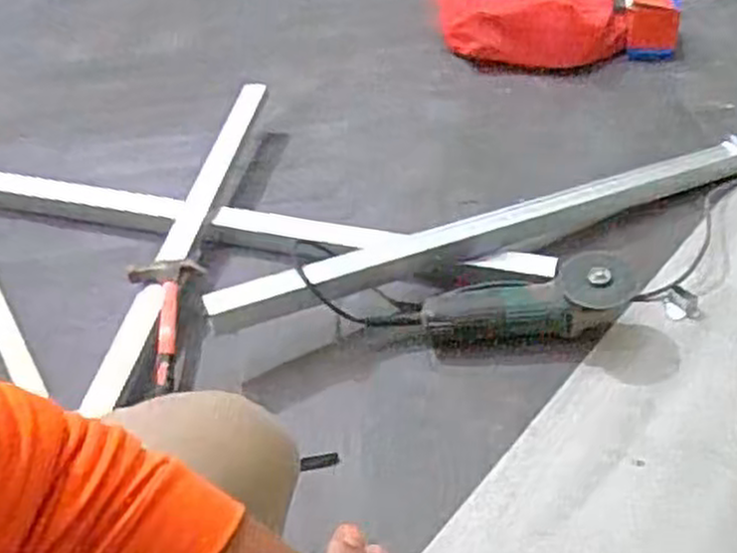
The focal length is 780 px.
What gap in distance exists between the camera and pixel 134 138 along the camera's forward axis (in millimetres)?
1441

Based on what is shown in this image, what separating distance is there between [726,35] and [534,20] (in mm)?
371

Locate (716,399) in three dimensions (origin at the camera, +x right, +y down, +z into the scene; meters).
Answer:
(0.413, 0.146, 0.868)

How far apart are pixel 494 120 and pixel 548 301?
569mm

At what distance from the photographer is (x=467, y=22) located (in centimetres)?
147.1

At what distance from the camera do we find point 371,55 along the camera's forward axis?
1592 mm

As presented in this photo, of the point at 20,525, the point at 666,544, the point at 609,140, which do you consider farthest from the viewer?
the point at 609,140

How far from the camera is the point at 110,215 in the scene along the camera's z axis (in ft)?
4.003

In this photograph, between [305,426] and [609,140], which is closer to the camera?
[305,426]

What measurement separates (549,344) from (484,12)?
2.555ft

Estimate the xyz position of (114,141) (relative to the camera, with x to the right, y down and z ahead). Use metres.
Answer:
(-0.431, -0.233, 1.460)

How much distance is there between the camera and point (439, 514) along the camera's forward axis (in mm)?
827

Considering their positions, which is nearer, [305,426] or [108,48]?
[305,426]

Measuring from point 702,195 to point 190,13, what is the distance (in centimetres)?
123.4

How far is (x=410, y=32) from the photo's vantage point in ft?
5.102

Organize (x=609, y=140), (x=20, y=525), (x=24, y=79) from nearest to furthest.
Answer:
(x=20, y=525) < (x=609, y=140) < (x=24, y=79)

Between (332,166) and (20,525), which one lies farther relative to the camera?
(332,166)

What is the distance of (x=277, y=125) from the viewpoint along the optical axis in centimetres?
144.1

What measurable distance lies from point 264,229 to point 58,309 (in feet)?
1.068

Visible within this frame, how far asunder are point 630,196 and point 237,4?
1105 mm

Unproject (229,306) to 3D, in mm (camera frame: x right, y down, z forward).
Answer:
(-160, 37, 964)

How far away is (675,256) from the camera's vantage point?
39.88 inches

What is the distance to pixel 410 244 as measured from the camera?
1032mm
